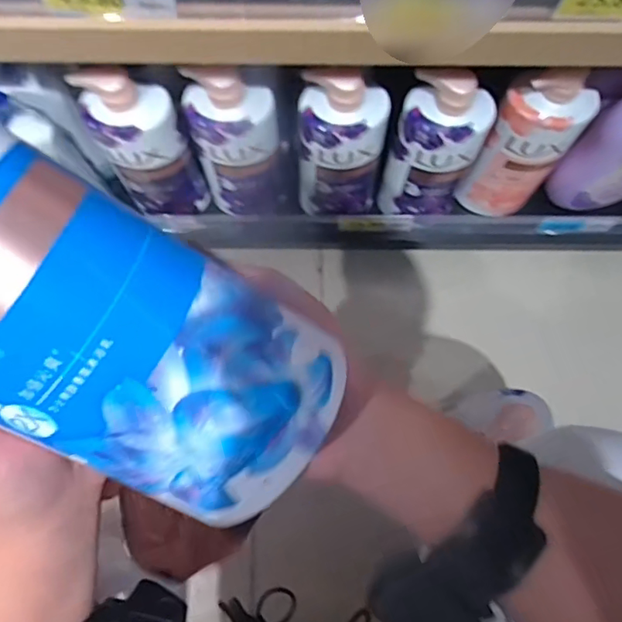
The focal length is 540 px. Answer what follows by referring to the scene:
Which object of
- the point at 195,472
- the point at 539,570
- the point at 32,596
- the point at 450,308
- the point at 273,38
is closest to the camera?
the point at 195,472

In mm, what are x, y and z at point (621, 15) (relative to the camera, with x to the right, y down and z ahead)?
(237, -225, 412)

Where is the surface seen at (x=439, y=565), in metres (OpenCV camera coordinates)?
(0.065, 0.129, 0.274)

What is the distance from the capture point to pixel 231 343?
0.621 feet

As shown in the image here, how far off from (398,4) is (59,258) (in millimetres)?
363

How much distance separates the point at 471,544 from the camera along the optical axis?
0.27 metres

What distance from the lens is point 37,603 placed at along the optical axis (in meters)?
0.23

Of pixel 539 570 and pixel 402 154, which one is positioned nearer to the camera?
pixel 539 570

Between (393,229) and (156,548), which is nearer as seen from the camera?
(156,548)

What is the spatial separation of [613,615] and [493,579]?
2.01 inches

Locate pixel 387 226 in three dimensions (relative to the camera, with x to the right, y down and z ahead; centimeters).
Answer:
(10.1, -11.2, 71.4)

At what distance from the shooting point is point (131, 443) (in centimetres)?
18.7

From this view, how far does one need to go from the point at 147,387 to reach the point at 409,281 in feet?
2.15

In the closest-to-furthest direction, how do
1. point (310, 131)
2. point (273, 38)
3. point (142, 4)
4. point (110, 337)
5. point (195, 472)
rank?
point (110, 337) < point (195, 472) < point (142, 4) < point (273, 38) < point (310, 131)

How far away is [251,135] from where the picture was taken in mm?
561

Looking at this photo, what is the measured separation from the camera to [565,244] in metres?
0.79

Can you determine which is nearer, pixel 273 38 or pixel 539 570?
pixel 539 570

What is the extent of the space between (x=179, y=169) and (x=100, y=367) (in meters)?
0.52

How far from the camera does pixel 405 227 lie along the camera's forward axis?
28.34 inches

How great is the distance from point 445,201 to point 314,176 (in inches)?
7.32

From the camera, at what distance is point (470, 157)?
1.927 feet

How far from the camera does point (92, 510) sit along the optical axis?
0.798ft

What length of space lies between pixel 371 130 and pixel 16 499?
1.517ft
